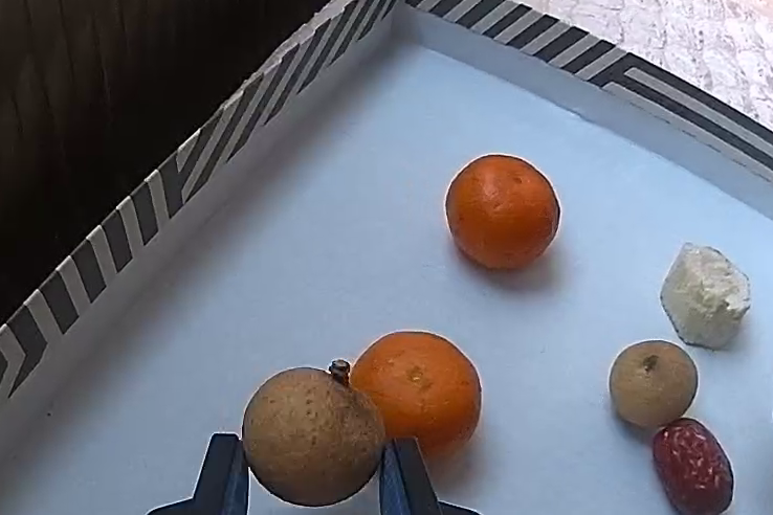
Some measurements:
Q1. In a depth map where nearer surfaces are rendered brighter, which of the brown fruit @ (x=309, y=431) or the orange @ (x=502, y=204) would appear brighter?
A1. The brown fruit.

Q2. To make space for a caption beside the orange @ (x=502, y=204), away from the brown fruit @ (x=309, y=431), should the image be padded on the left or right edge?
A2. Right.

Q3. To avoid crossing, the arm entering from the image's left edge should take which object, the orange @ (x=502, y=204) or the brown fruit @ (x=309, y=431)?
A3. The brown fruit.

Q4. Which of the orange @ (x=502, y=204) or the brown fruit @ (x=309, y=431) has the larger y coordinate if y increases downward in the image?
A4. The brown fruit.

